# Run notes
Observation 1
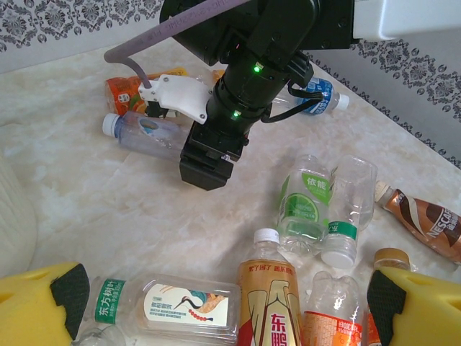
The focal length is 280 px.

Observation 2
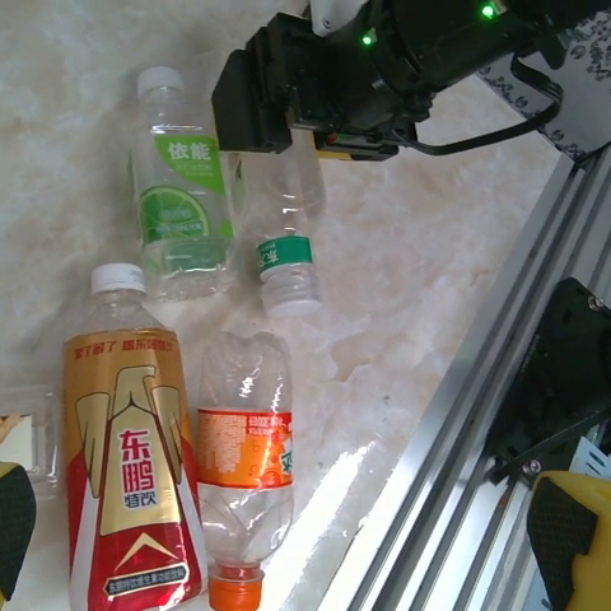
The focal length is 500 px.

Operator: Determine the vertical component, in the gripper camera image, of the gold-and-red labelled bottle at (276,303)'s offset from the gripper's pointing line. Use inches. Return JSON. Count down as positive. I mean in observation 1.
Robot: {"down_in": 6.1}
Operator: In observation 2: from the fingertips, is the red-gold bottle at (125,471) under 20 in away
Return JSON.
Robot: {"estimate": true}
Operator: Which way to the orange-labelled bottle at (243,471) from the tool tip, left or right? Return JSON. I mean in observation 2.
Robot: {"estimate": "left"}
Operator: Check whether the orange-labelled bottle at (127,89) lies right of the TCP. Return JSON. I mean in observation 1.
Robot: {"estimate": false}
